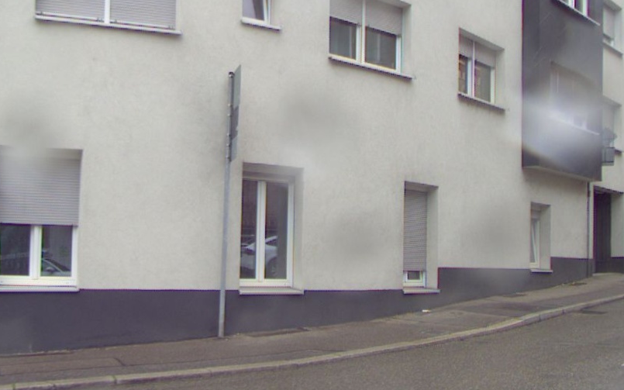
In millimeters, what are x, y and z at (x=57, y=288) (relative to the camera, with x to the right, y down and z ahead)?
(-3720, 1323, 10717)

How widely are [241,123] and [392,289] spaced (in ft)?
14.7

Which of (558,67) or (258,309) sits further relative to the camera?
(558,67)

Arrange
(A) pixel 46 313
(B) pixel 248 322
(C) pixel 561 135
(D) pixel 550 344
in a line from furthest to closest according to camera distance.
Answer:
(C) pixel 561 135, (B) pixel 248 322, (D) pixel 550 344, (A) pixel 46 313

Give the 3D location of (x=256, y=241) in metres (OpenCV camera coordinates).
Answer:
(-0.96, 0.75, 12.83)

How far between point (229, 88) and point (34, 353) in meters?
4.91

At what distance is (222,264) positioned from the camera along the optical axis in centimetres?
1196

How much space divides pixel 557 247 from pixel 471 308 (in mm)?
6393

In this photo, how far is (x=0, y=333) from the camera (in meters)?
10.4

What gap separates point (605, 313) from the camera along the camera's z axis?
1510 cm

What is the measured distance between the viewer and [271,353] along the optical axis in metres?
10.6

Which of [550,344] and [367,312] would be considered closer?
[550,344]

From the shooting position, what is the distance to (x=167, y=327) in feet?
37.6

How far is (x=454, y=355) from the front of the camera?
10.6 m

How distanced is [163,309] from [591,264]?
57.6 ft

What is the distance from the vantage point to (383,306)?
1444cm

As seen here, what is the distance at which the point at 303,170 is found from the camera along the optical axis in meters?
13.1

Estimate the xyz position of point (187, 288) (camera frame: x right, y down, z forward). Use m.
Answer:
(-1.95, 1.40, 11.68)

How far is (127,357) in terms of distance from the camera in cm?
1079

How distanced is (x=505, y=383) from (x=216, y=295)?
485 cm

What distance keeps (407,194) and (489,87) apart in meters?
4.33

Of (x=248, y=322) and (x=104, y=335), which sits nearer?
(x=104, y=335)

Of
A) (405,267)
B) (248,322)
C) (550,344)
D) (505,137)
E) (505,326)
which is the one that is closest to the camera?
(550,344)
